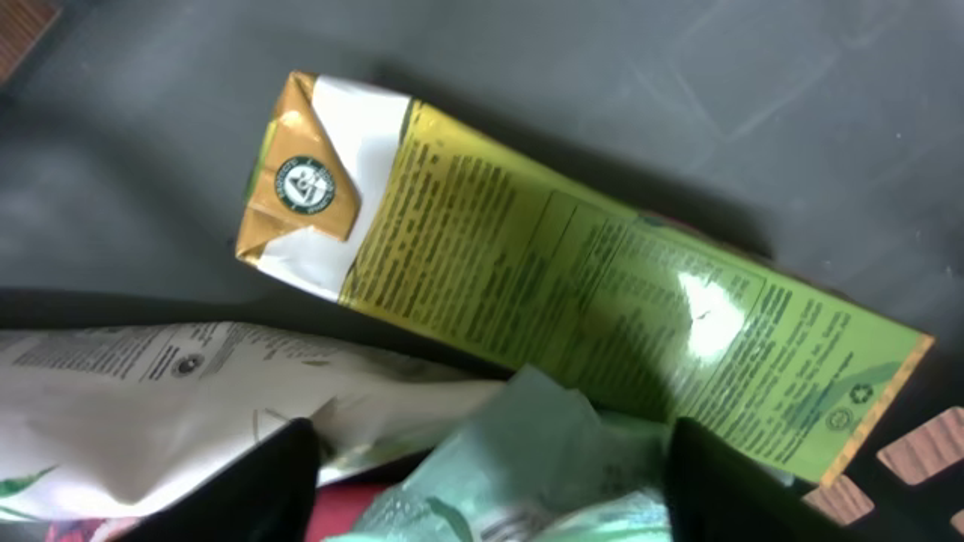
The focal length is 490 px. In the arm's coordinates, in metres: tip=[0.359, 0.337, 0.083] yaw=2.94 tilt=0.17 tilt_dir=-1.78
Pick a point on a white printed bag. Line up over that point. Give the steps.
White printed bag: at (151, 383)
Spot straight below the gripper: (479, 445)
Offset right in the picture ≈ -0.084 m
Offset up in the picture ≈ -0.003 m
Picture right, in the arm's axes = (cos(yaw), sin(yaw)) = (cos(2.94), sin(2.94)) = (-0.980, 0.200)
Picture up, in the arm's axes = (-sin(yaw), cos(yaw)) = (-0.200, -0.980)
Move = offset right × picture right + offset up × picture up = -0.084 × (-0.980, 0.200) + (-0.003) × (-0.200, -0.980) = (0.083, -0.014) m
New position = tip + move = (0.359, 0.337) + (0.083, -0.014) = (0.442, 0.323) m
Distance to move = √(0.083² + (-0.014)²) = 0.084 m
Lined up already (within 0.02 m)? 0.084 ≥ 0.02, so no
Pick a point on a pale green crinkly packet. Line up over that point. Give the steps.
Pale green crinkly packet: at (558, 443)
Spot straight below the gripper: (479, 445)
Offset right in the picture ≈ 0.014 m
Offset up in the picture ≈ 0.007 m
Picture right, in the arm's axes = (cos(yaw), sin(yaw)) = (cos(2.94), sin(2.94)) = (-0.980, 0.200)
Picture up, in the arm's axes = (-sin(yaw), cos(yaw)) = (-0.200, -0.980)
Move = offset right × picture right + offset up × picture up = 0.014 × (-0.980, 0.200) + 0.007 × (-0.200, -0.980) = (-0.015, -0.004) m
New position = tip + move = (0.359, 0.337) + (-0.015, -0.004) = (0.344, 0.333) m
Distance to move = √((-0.015)² + (-0.004)²) = 0.016 m
Lined up already (within 0.02 m)? 0.016 < 0.02, so yes
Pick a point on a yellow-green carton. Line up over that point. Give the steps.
Yellow-green carton: at (604, 286)
Spot straight below the gripper: (479, 445)
Offset right in the picture ≈ 0.026 m
Offset up in the picture ≈ 0.029 m
Picture right, in the arm's axes = (cos(yaw), sin(yaw)) = (cos(2.94), sin(2.94)) = (-0.980, 0.200)
Picture up, in the arm's axes = (-sin(yaw), cos(yaw)) = (-0.200, -0.980)
Move = offset right × picture right + offset up × picture up = 0.026 × (-0.980, 0.200) + 0.029 × (-0.200, -0.980) = (-0.031, -0.023) m
New position = tip + move = (0.359, 0.337) + (-0.031, -0.023) = (0.328, 0.314) m
Distance to move = √((-0.031)² + (-0.023)²) = 0.039 m
Lined up already (within 0.02 m)? 0.039 ≥ 0.02, so no
